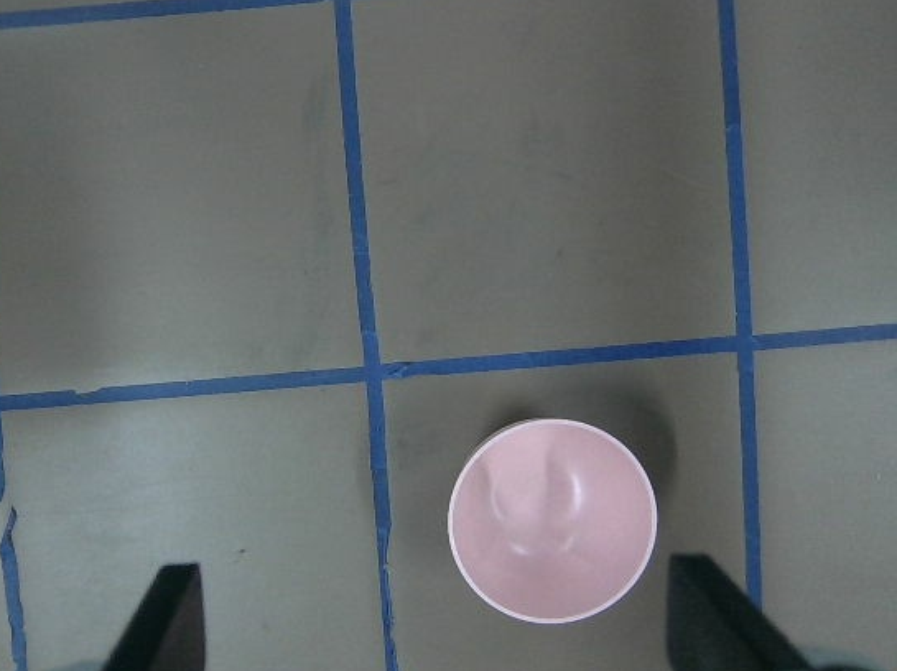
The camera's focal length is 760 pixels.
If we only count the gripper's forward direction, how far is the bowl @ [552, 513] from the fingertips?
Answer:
316 mm along the approach axis.
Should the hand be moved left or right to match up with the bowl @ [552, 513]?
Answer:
From what I can see, right.
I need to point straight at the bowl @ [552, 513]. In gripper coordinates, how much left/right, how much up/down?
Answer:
You'd move 99 mm to the right and 111 mm down.
